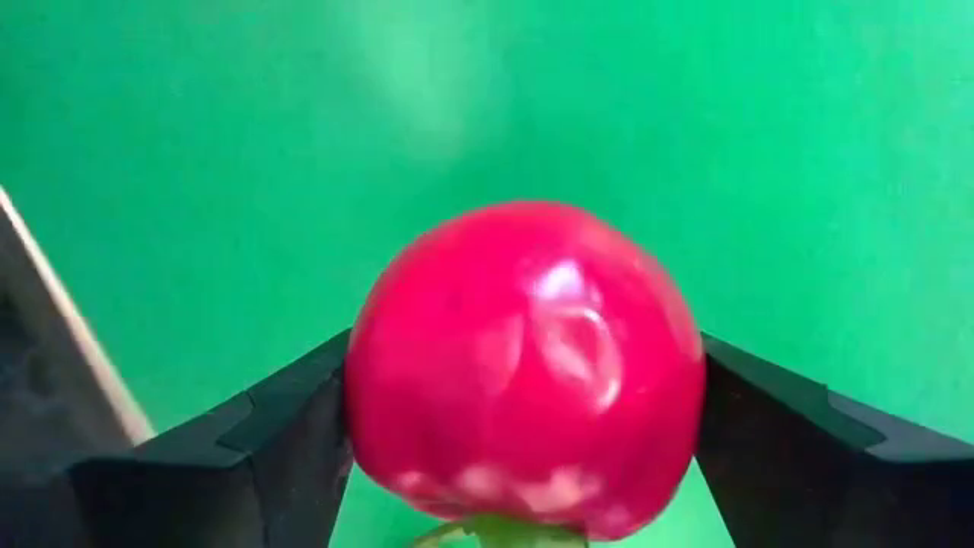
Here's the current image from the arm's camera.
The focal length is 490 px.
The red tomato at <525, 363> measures 65 mm across.
